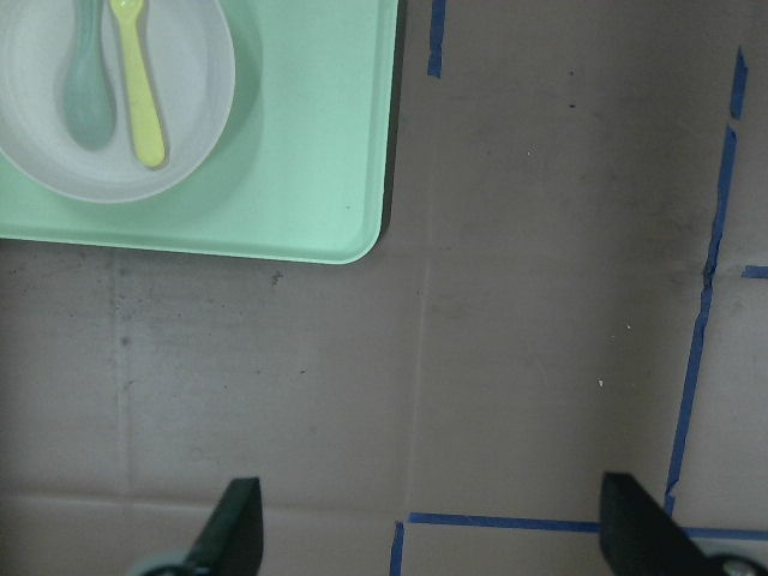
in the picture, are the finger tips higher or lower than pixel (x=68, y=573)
The finger tips are higher in the picture.
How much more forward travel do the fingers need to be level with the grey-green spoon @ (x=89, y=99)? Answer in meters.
The grey-green spoon @ (x=89, y=99) is 0.282 m ahead.
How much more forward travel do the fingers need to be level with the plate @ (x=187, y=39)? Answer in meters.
The plate @ (x=187, y=39) is 0.278 m ahead.
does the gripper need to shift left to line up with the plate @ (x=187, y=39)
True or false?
True.
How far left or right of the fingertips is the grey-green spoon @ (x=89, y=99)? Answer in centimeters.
Maybe 24.1 cm to the left.
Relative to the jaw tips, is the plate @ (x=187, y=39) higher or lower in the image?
In the image, the plate @ (x=187, y=39) appears higher than the jaw tips.
